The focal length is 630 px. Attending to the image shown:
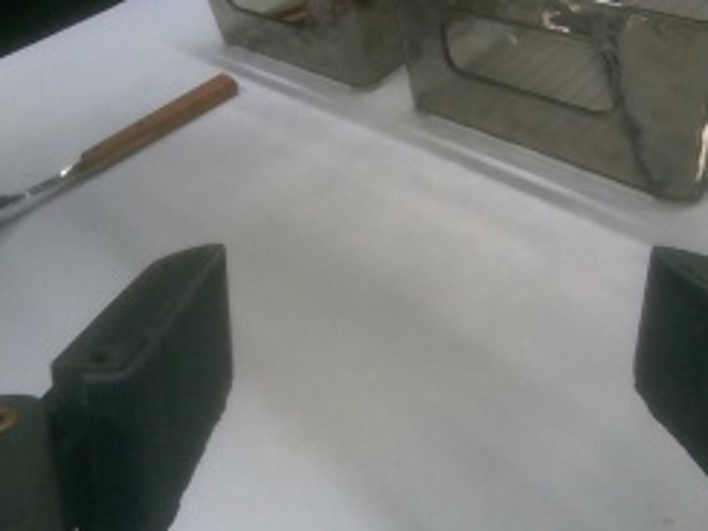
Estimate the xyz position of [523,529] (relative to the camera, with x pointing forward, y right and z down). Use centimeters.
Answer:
(17.4, 4.7, 7.3)

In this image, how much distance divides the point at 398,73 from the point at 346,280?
0.155 m

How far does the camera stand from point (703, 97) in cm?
20.8

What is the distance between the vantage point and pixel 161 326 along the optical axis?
7.6 centimetres

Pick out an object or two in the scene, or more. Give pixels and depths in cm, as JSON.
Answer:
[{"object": "fork", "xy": [59, 178], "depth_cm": 34.5}]

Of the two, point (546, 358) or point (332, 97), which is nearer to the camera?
point (546, 358)

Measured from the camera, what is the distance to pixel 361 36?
327mm

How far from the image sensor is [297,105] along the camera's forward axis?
356mm

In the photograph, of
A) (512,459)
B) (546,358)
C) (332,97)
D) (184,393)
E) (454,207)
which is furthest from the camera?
(332,97)

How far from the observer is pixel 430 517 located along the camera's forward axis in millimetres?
183

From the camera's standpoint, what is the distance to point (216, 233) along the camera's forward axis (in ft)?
0.958

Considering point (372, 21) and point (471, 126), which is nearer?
point (471, 126)

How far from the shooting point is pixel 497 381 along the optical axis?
0.682 feet

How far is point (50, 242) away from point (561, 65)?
25.3cm

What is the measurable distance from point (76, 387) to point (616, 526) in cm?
15.4

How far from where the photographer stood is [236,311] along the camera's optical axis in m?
0.255

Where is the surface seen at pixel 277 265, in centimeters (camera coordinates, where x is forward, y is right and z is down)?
(26.8, -3.2, 0.0)

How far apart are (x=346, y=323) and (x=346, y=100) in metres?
0.158
